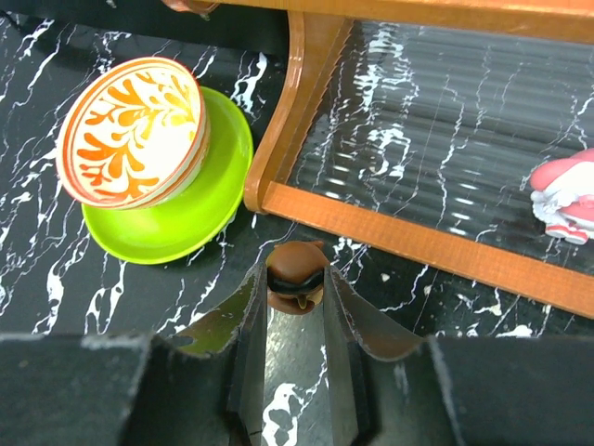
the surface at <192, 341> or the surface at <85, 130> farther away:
surface at <85, 130>
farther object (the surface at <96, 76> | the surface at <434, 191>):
surface at <96, 76>
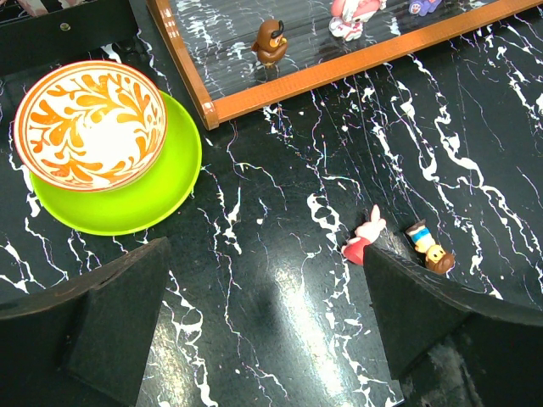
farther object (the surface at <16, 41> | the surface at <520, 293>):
surface at <520, 293>
